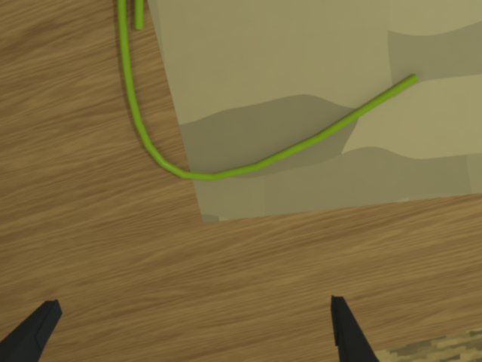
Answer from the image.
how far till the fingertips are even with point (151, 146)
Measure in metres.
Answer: 0.245 metres
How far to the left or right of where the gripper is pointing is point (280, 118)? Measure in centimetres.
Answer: 2.8 centimetres right
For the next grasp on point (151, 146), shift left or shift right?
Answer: left
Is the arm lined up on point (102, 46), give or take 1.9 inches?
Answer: no
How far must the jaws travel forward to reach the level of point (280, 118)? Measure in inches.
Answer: 9.9 inches
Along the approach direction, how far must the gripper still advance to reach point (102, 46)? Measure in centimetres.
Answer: 25.1 centimetres
